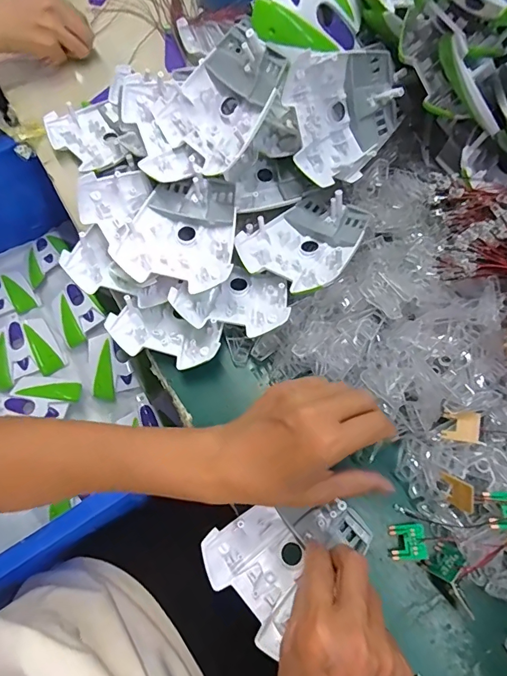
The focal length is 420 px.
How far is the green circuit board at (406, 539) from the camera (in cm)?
31.7
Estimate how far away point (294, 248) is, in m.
0.361
